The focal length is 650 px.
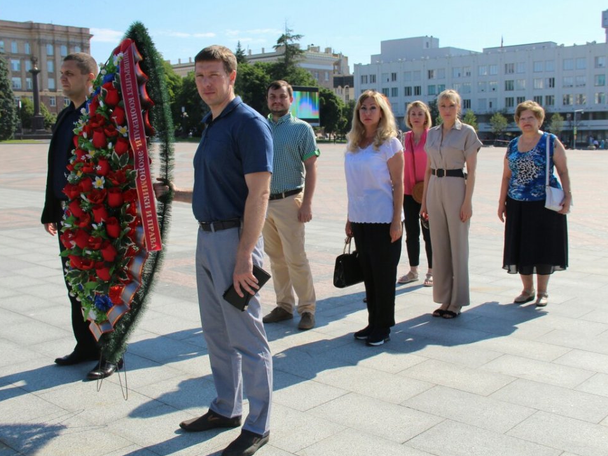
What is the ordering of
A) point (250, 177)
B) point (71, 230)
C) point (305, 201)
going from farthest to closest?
point (305, 201)
point (71, 230)
point (250, 177)

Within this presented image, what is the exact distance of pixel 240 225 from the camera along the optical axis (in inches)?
127

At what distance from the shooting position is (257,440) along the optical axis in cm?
325

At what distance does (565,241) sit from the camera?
611 centimetres

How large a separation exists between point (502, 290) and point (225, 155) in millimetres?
4534

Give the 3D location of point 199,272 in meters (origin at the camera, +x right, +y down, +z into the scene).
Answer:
(-0.55, 0.23, 3.42)

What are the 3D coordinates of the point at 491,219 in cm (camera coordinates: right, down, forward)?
(365, -17, 1255)

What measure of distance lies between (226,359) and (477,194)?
15.0m

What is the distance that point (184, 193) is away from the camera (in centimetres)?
365

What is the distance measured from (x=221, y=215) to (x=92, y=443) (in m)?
1.36

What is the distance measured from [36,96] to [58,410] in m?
64.8

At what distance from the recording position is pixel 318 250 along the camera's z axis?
921cm

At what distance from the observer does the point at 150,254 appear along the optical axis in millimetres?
3623

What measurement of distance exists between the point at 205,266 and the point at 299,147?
228 centimetres

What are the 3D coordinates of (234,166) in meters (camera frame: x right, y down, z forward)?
(-0.34, -0.30, 3.17)

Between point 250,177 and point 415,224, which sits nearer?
point 250,177

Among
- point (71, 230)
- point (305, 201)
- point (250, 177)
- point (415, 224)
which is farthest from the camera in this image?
point (415, 224)

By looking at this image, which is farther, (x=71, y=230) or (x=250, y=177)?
(x=71, y=230)

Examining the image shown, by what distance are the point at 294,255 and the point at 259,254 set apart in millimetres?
2163

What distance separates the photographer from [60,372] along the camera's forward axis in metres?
4.49

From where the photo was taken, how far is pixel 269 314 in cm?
576

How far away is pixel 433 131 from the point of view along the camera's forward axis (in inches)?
236
